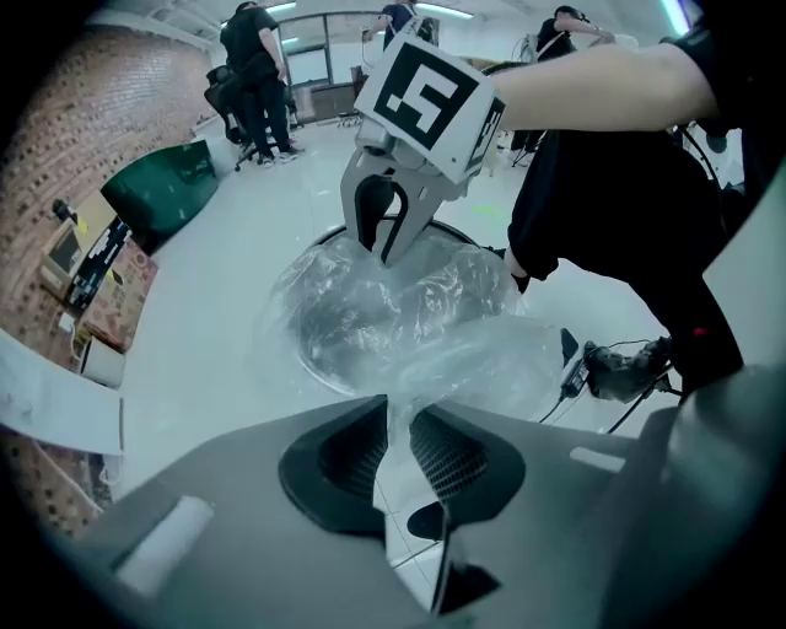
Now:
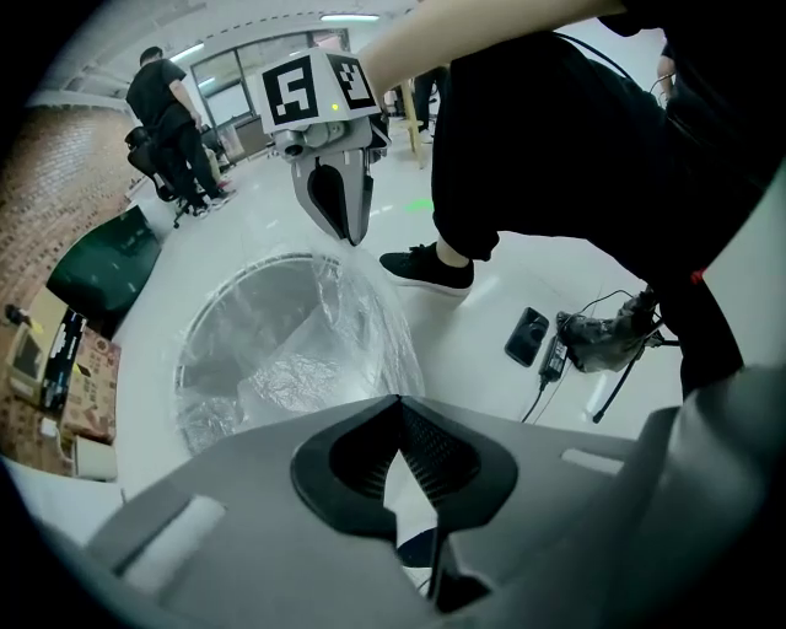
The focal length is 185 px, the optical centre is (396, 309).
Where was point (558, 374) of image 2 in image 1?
[576, 391]
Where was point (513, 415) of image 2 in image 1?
[528, 417]
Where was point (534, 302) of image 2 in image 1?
[570, 326]
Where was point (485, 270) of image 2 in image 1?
[534, 286]
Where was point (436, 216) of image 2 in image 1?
[511, 230]
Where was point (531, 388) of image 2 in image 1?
[551, 397]
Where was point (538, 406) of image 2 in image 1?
[554, 414]
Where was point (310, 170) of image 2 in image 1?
moved
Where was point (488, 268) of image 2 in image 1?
[537, 285]
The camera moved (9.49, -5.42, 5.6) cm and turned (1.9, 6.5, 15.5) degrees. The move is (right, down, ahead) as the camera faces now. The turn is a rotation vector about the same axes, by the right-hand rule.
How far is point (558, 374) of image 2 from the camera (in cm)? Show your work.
Same point in image 1: (576, 391)
Lens distortion: too large to triangulate
Depth by eye ~ 35.1 cm
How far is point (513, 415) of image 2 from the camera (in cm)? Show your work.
Same point in image 1: (528, 417)
Lens distortion: too large to triangulate
Depth by eye ~ 34.3 cm
